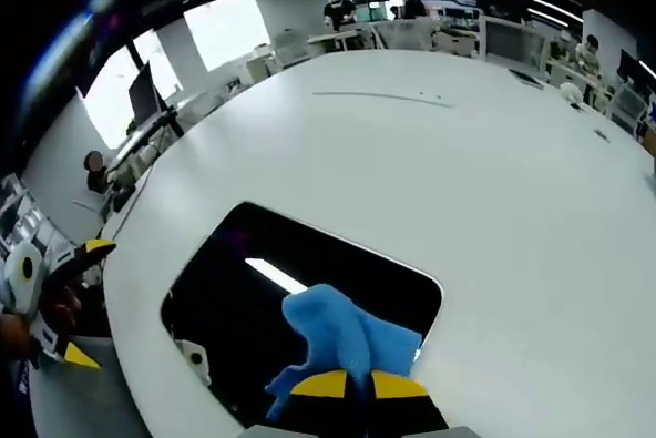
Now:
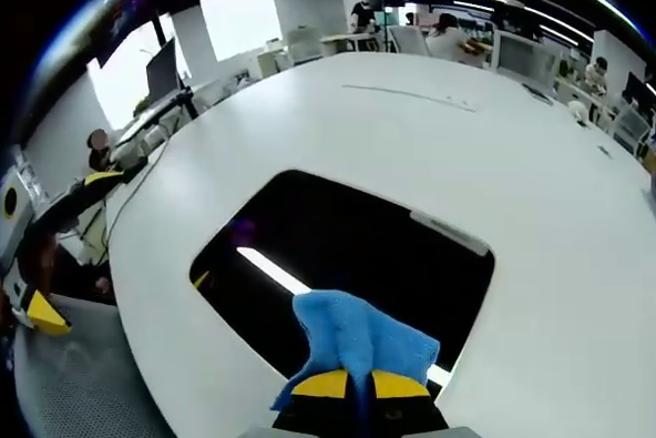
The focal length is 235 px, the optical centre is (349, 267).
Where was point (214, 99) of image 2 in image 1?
[206, 110]
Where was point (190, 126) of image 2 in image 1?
[174, 148]
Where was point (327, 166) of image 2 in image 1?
[287, 193]
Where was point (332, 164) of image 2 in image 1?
[293, 190]
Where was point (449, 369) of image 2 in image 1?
hidden
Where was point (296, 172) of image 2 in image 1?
[253, 205]
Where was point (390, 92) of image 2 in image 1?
[366, 95]
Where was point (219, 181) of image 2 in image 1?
[193, 213]
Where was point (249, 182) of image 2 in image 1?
[217, 214]
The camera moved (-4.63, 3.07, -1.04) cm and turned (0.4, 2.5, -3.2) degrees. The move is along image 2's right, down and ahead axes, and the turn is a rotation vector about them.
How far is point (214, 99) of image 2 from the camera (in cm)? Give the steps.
Match in image 1: (206, 110)
Lens distortion: too large to triangulate
Depth by eye ≈ 320.9 cm
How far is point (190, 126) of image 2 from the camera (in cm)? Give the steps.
Match in image 1: (174, 148)
Lens distortion: too large to triangulate
Depth by eye ≈ 48.1 cm
